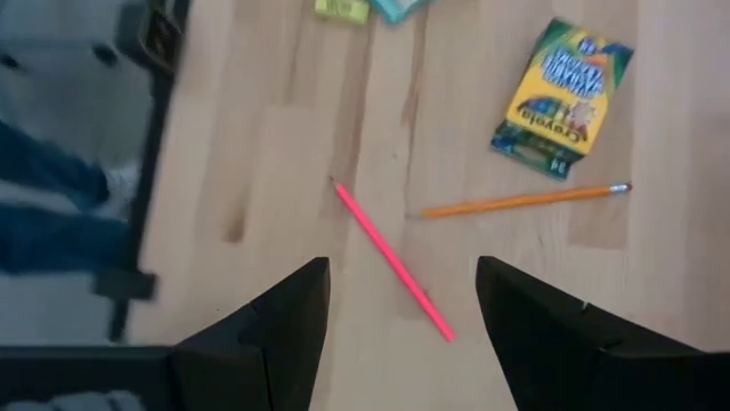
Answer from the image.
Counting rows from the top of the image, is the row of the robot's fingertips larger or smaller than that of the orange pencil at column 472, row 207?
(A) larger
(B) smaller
A
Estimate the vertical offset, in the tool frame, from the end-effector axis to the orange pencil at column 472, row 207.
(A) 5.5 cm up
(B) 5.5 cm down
B
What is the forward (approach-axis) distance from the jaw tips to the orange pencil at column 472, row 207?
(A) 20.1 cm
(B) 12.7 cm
A
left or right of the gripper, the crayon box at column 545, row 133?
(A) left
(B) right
B
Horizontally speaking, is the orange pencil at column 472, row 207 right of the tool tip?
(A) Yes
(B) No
A
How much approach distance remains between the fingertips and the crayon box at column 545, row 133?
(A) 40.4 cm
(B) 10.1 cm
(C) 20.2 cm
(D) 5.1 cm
C
